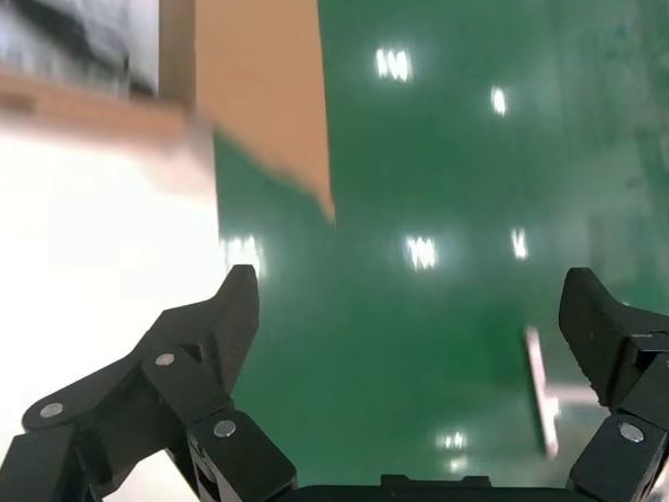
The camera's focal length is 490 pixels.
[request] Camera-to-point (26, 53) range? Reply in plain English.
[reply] Maybe 316 mm.
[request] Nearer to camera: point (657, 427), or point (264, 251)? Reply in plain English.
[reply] It's point (657, 427).
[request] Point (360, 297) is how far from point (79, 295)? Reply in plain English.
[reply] I get 213 mm.
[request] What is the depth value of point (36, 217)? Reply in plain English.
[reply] Around 309 mm.
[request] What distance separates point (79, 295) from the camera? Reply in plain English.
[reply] It's about 315 mm away.
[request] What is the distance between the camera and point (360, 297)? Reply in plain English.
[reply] Roughly 431 mm from the viewpoint.
